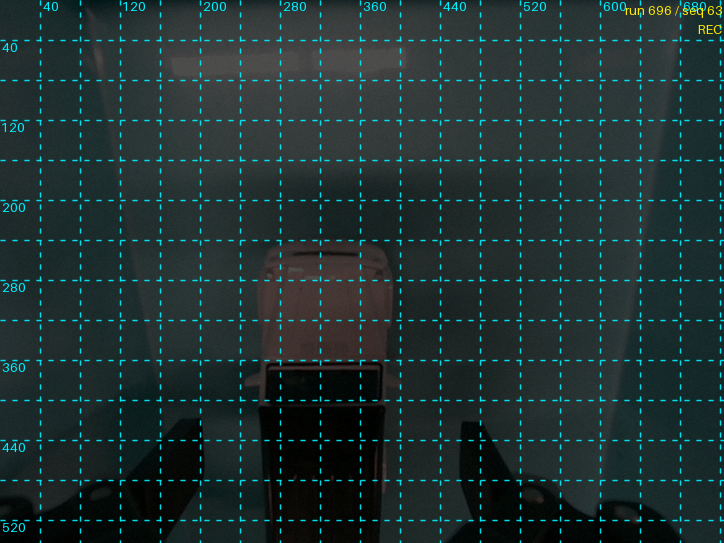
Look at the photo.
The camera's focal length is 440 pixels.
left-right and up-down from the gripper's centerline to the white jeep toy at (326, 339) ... 0.003 metres left, then 0.038 metres up
